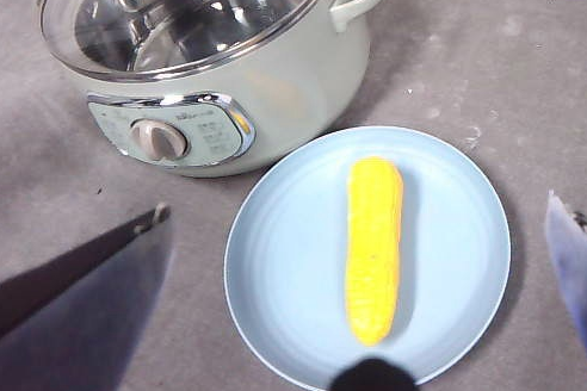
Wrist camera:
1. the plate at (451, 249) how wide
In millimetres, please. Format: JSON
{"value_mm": 198}
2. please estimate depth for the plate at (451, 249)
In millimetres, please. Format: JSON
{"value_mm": 378}
